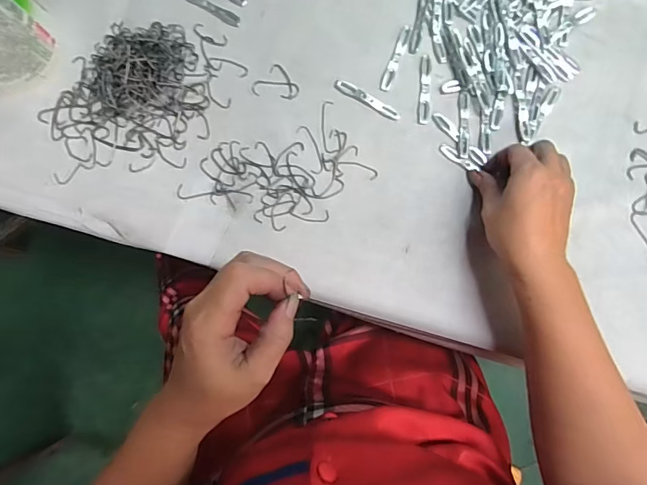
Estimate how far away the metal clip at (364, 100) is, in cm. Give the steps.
Edge pixels: (335, 82), (400, 118)
Real size: about 7.2 cm
Size in pixels = sqrt((400 - 335)^2 + (118 - 82)^2) = 74 px
Focal length: about 430 px
Distance = focal length * real size / size in pixels = 430 * 7.2 / 74 = 41.8 cm
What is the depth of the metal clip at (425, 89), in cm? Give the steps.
Edge pixels: (425, 55), (423, 124)
Real size: about 6.8 cm
Size in pixels = sqrt((425 - 423)^2 + (124 - 55)^2) = 69 px
Distance = focal length * real size / size in pixels = 430 * 6.8 / 69 = 42.4 cm
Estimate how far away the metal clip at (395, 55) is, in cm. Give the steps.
Edge pixels: (410, 27), (382, 91)
Real size: about 6.9 cm
Size in pixels = sqrt((410 - 382)^2 + (91 - 27)^2) = 70 px
Distance = focal length * real size / size in pixels = 430 * 6.9 / 70 = 42.4 cm
